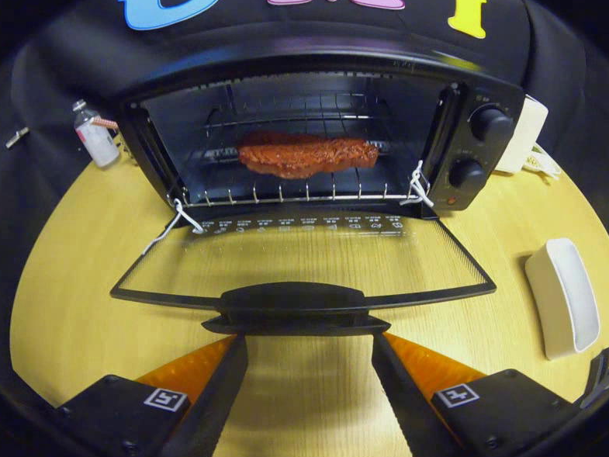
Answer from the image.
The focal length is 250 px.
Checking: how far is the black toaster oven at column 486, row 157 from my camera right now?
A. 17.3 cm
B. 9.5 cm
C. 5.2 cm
A
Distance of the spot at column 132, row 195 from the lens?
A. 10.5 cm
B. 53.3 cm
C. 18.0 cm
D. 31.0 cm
D
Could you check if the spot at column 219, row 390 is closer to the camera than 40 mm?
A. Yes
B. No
B
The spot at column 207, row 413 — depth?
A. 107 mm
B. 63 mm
B
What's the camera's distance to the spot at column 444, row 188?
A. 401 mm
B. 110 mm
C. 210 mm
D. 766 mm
C
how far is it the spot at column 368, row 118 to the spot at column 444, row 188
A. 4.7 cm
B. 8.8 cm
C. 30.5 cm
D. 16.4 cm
D
